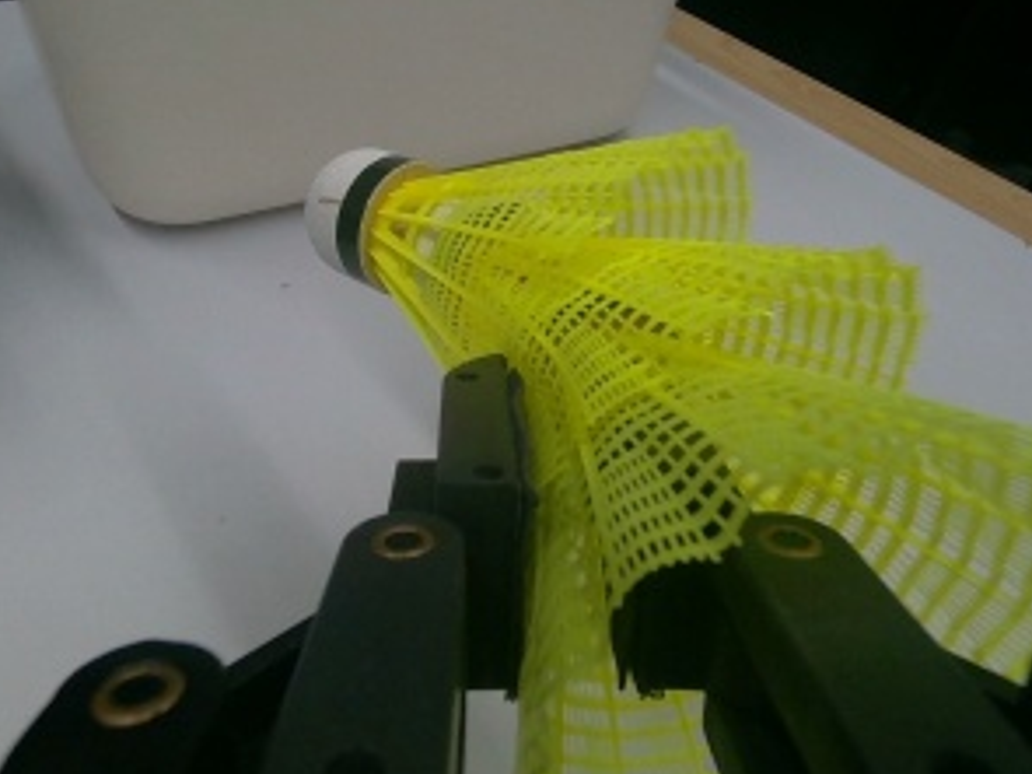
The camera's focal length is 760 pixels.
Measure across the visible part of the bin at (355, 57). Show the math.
Real span: about 22.9 cm
Edge pixels: (54, 87), (645, 87)
Span in pixels = 645 - 54 = 591 px
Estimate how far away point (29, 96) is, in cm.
32.8
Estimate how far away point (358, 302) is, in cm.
26.0
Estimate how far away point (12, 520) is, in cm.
18.8
